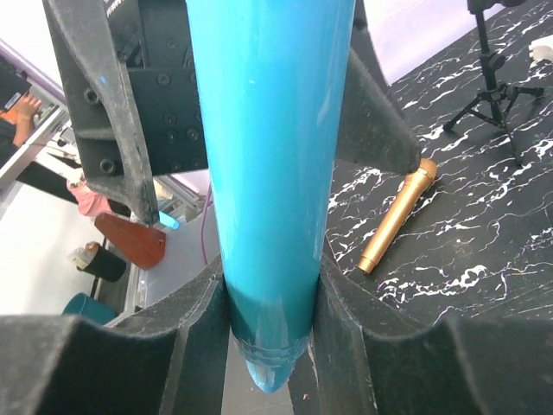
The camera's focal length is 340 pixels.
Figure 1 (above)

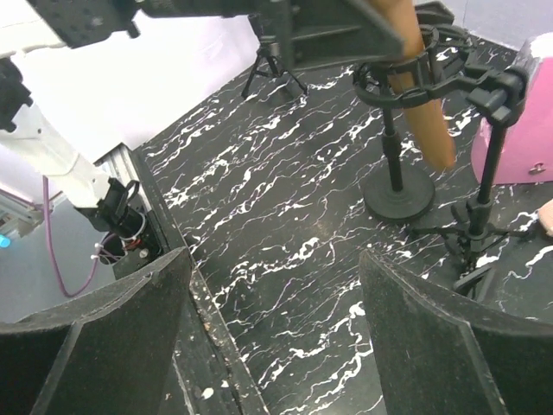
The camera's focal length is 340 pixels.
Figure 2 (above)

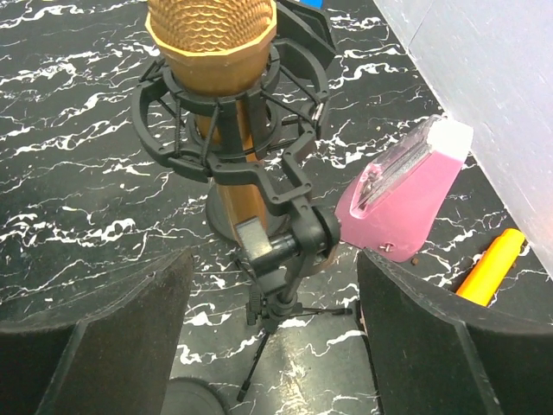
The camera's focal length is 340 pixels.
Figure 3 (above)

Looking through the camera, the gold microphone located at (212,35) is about 0.114 meters away.
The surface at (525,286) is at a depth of 0.437 meters.
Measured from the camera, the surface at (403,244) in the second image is 0.504 meters away.
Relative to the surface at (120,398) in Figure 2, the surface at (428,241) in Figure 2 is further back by 0.409 meters.
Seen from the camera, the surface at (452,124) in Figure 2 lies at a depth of 0.578 meters.
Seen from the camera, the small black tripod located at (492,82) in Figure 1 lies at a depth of 0.528 meters.
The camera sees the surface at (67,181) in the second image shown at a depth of 0.535 meters.
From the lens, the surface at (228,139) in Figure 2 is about 0.768 meters away.
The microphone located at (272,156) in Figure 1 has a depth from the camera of 0.076 meters.
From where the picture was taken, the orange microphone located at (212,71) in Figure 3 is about 0.124 meters away.
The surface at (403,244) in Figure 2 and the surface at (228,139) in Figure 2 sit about 0.450 meters from each other.
